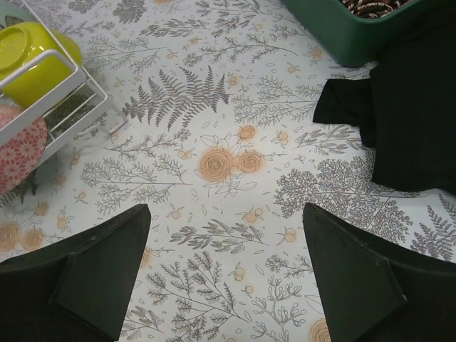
Measure how far the green tray at (352, 38) is from the gripper's fingertips.
A. 27 cm
B. 51 cm
A
teleop check: sideways distance from claw to the black cloth at (402, 110)?
A. 18 cm left
B. 18 cm right
B
How far forward until the jaws are level with the black cloth at (402, 110)?
A. 8 cm
B. 15 cm
C. 29 cm
D. 55 cm
B
Please estimate the fingertips' distance from the yellow-green bowl at (24, 40).
A. 33 cm
B. 17 cm
A
